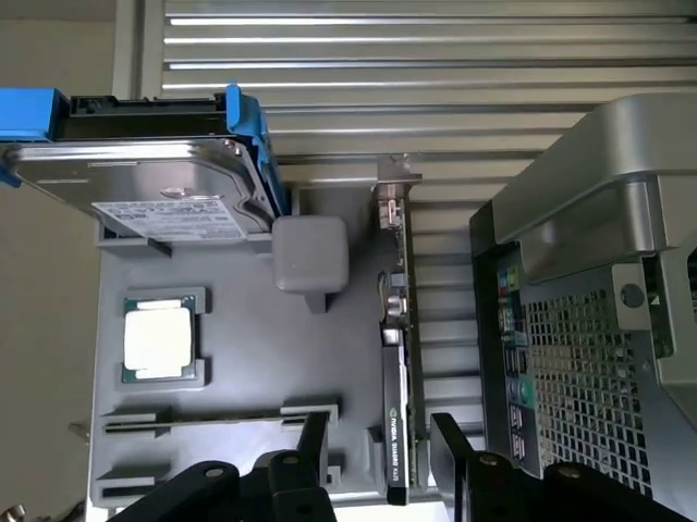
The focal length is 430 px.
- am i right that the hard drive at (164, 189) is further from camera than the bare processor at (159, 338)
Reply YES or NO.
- NO.
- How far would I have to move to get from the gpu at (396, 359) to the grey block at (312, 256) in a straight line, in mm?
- Approx. 86 millimetres.
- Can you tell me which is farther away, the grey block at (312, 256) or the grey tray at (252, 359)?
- The grey tray.
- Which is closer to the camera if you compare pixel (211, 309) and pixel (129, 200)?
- Pixel (129, 200).
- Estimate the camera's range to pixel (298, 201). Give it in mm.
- Approx. 269 millimetres.
